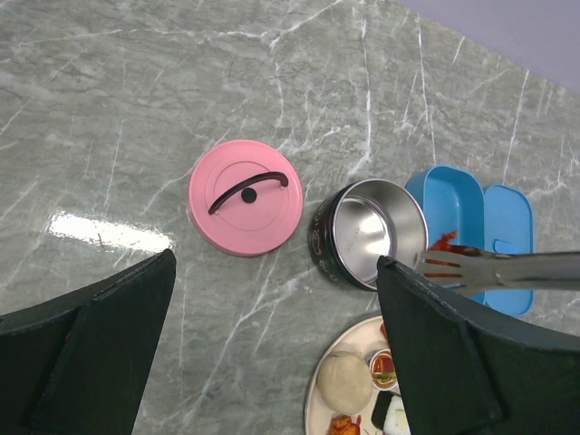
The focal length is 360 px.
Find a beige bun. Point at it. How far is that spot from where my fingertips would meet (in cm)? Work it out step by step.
Where the fingertips would meet: at (274, 262), depth ~ 14.9 cm
Beige bun: at (348, 381), depth ~ 34.7 cm
Ahead = object depth - fingertip depth = 34.7 - 14.9 = 19.8 cm
Right of the fingertips ~ 6.5 cm
Down from the fingertips ~ 14.1 cm
Total distance = sqrt(ahead**2 + right**2 + down**2) = sqrt(19.8**2 + 6.5**2 + 14.1**2) = 25.2 cm
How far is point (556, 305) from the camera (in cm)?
53.8
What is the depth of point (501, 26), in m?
0.55
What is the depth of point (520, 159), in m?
0.57
